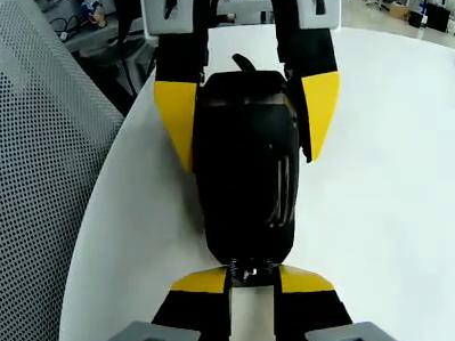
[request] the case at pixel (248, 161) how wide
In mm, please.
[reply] 44 millimetres
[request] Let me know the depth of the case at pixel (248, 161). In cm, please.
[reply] 9.1 centimetres
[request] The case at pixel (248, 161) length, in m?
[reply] 0.087 metres
